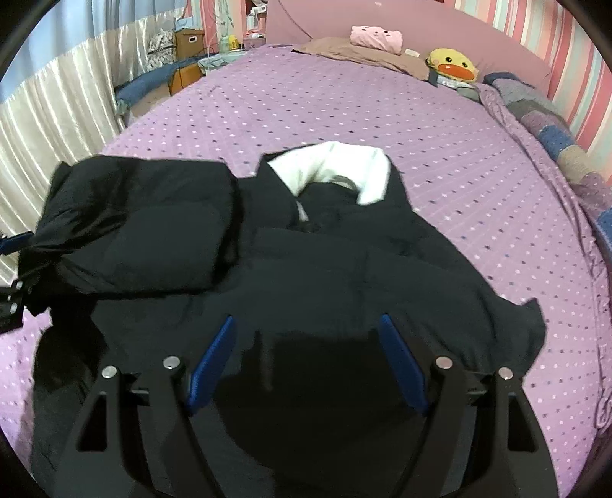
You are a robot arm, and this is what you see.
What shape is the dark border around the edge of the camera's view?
Rounded, like a circle

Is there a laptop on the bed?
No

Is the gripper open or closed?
Open

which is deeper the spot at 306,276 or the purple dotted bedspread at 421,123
The purple dotted bedspread is farther.

